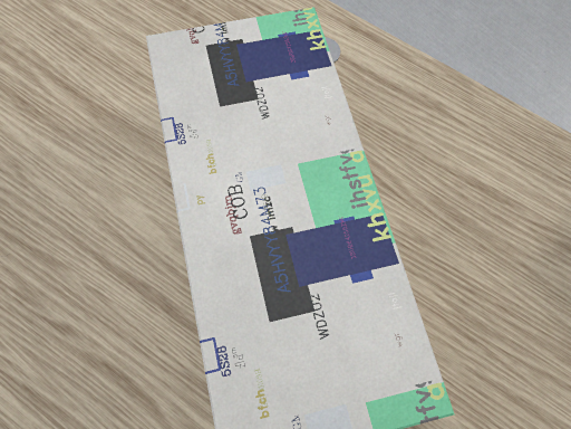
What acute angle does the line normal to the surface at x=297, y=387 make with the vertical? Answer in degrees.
0°

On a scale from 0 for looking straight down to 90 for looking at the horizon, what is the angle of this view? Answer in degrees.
23°

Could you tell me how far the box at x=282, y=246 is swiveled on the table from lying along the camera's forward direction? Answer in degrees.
16°

